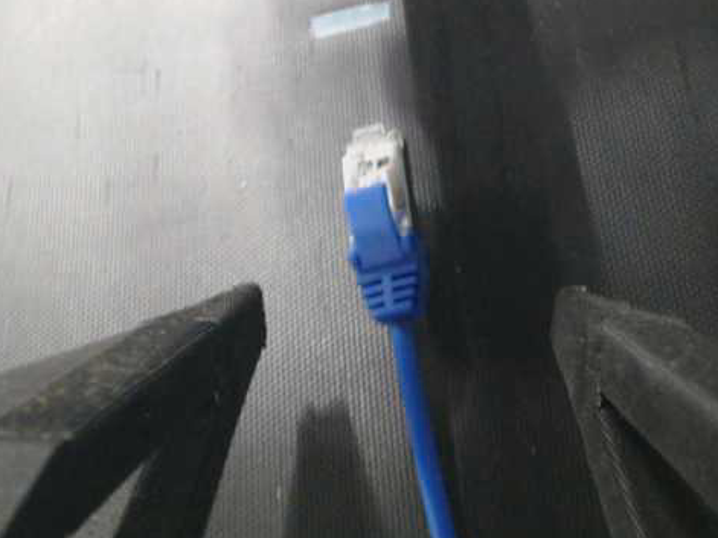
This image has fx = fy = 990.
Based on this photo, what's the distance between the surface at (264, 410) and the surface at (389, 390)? 23 mm
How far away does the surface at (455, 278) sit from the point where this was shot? 180 mm
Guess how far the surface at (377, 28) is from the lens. 207 mm
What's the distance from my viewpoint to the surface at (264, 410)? 179 mm
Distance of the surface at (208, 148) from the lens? 206 mm
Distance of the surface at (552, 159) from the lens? 185 mm
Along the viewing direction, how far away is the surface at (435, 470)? 160 mm
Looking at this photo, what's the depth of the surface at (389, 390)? 174 mm
